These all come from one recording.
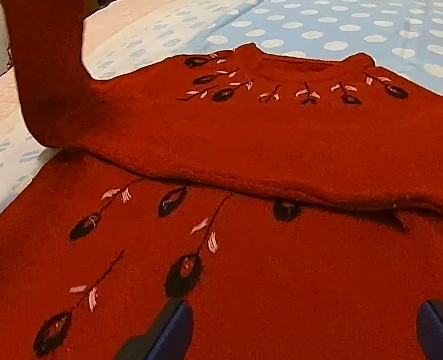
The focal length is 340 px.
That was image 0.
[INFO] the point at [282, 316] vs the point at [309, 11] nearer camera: The point at [282, 316]
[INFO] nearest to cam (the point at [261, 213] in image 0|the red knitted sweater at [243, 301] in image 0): The red knitted sweater at [243, 301] in image 0
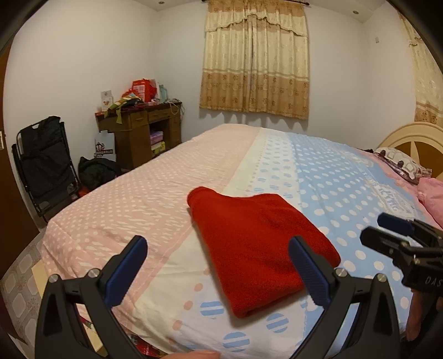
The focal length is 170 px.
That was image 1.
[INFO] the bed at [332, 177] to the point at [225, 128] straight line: 90.1 cm
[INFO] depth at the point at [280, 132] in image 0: 26.7 cm
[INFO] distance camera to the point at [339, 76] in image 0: 33.3 cm
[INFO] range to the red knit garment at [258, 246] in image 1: 18.7 cm
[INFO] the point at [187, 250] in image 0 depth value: 19.9 cm
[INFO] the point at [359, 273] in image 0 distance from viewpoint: 15.9 cm
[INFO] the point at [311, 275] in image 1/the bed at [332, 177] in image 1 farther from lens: The bed at [332, 177] in image 1
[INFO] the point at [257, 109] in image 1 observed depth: 202.0 cm
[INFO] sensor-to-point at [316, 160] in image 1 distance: 74.0 cm
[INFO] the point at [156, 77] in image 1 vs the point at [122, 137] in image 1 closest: The point at [122, 137] in image 1
